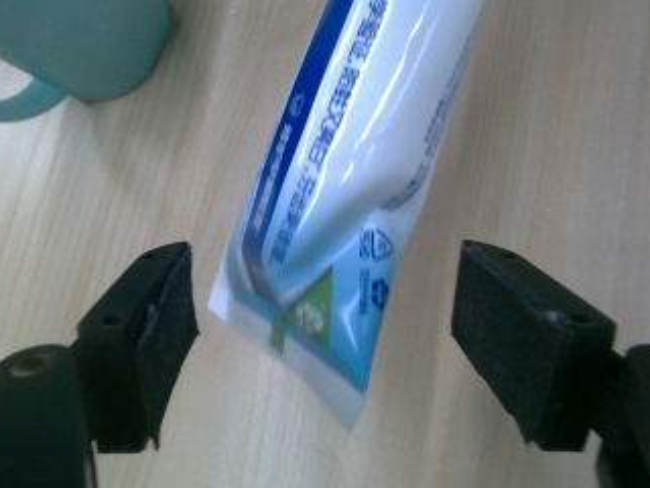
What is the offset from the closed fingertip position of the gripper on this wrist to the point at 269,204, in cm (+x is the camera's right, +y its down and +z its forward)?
(-1.3, -1.8, 0.2)

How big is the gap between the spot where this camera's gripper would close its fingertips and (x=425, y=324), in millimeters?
74

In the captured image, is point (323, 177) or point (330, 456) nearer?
point (323, 177)

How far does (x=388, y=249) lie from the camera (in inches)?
4.26

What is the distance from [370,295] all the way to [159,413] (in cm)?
5.4

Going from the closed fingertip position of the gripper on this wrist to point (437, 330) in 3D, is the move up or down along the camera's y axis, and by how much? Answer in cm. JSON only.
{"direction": "down", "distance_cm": 2.5}

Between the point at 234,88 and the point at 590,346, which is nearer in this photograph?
the point at 590,346

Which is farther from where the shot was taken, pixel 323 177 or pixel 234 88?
pixel 234 88

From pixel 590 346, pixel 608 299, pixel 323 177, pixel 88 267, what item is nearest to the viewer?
pixel 590 346

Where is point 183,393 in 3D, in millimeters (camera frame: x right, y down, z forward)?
(-60, 63, 181)

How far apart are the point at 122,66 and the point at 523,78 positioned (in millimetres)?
172

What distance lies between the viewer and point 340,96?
108 mm

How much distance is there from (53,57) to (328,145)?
0.443 ft

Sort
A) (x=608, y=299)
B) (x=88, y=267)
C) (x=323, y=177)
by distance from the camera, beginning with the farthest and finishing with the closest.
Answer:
(x=88, y=267) > (x=608, y=299) > (x=323, y=177)

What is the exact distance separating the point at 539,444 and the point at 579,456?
104mm

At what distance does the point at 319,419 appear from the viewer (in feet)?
0.565

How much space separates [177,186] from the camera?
19.7cm

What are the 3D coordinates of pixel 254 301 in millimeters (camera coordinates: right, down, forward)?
(-20, 17, 126)

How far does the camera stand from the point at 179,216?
0.195 m

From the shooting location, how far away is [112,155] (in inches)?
8.09

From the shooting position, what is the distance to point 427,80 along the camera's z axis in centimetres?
10.6

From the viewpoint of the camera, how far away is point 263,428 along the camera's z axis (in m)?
0.175

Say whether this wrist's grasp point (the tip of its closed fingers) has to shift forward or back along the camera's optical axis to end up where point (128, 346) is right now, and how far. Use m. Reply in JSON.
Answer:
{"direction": "back", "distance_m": 0.049}

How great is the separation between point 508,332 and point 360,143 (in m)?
0.053

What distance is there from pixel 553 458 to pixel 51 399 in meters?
0.164

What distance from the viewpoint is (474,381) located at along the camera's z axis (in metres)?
0.167

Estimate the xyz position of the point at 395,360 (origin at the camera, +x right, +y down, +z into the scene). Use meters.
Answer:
(0.026, 0.045, 0.172)
